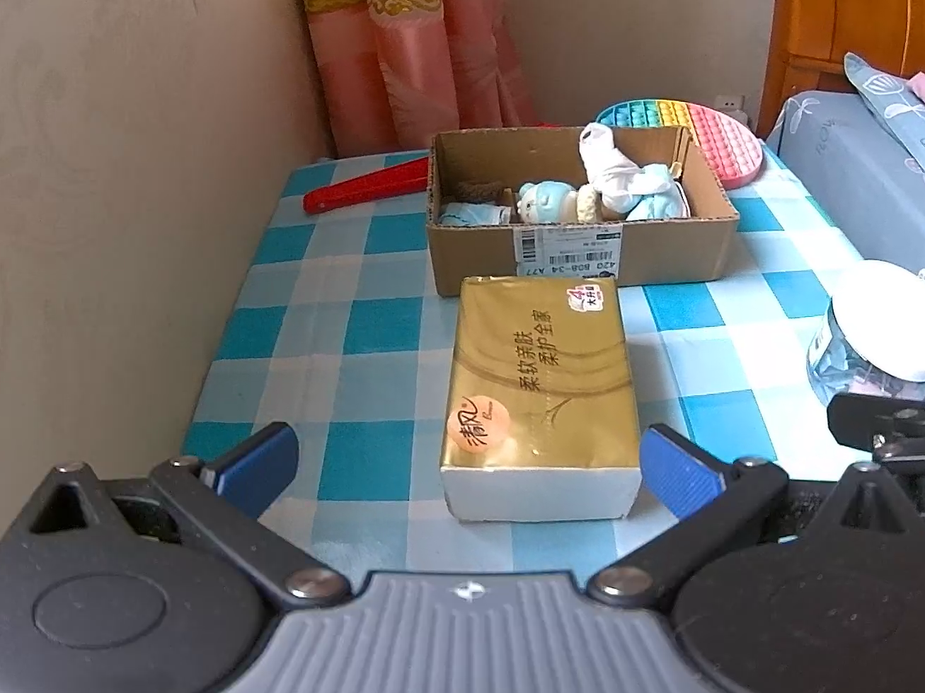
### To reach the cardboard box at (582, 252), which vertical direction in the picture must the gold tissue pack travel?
up

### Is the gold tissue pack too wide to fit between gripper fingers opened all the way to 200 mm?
No.

